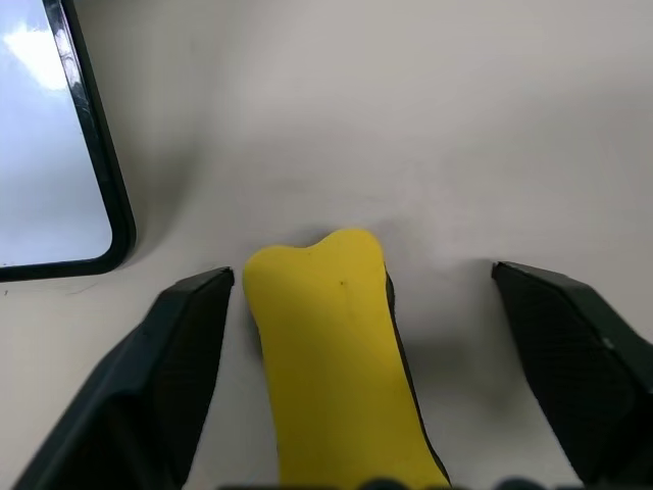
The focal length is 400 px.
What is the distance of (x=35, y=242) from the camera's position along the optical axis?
0.099 m

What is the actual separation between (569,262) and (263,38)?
100 mm

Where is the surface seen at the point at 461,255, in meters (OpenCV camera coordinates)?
(0.037, 0.003, 0.107)

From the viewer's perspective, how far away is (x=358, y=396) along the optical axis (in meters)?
0.086

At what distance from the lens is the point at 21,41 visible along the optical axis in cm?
8.6

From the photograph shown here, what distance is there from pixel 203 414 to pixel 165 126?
0.242 ft

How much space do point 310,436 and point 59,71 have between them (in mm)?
96

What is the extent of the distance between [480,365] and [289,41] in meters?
0.099

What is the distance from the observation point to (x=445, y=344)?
4.16 inches

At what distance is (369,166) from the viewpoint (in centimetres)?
11.0

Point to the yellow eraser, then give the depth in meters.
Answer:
(337, 358), 0.088 meters

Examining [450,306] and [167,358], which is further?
[450,306]

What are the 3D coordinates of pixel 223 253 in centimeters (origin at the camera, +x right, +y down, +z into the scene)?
(-2.7, 0.2, 11.1)

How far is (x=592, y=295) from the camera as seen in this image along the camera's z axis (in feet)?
0.243

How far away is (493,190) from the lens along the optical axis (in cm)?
10.8

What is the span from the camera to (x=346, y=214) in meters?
0.110

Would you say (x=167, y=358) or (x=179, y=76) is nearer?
(x=167, y=358)

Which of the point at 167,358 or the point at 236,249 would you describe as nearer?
the point at 167,358
